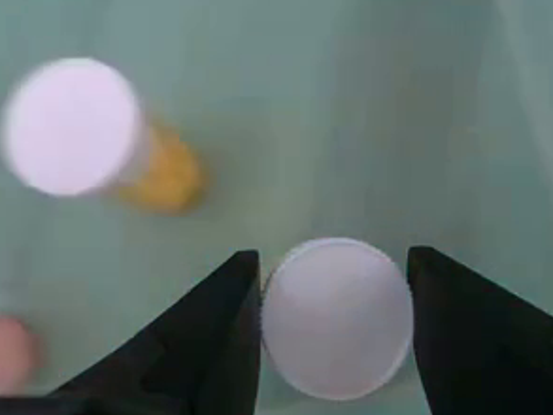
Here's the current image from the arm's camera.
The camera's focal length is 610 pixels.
Prompt: Depth comparison between the neighbour bottle at pixel (74,129) and pixel (367,229): which is farther?
Response: Pixel (367,229) sits farther back.

Prompt: Depth comparison between pixel (444,123) and the white-capped bottle at pixel (335,317): which is farther?
Response: Pixel (444,123) sits farther back.

Prompt: Depth comparison between pixel (314,165) and pixel (116,132): which is farther?
Response: Pixel (314,165) sits farther back.

Prompt: Depth comparison between pixel (397,285) and pixel (316,17): which is farther?
Response: Pixel (316,17) sits farther back.

Prompt: How far is pixel (280,36) from where the picture was taken? Give it in centimeters.
Response: Around 17.3 centimeters.

Prompt: The white-capped bottle at pixel (335,317) is how far from pixel (397,285)? Give it in centimeters.
Response: I get 1.1 centimeters.

Prompt: If you measured straight from pixel (367,229) to the neighbour bottle at pixel (74,129) with a ruler, what would you get? Give it in centimeters.
Response: It comes to 8.5 centimeters.

Prompt: If you measured straight from pixel (116,132) to pixel (314,165) with a ruler, what would you get? Give it in centimeters.
Response: It's about 7.1 centimeters.

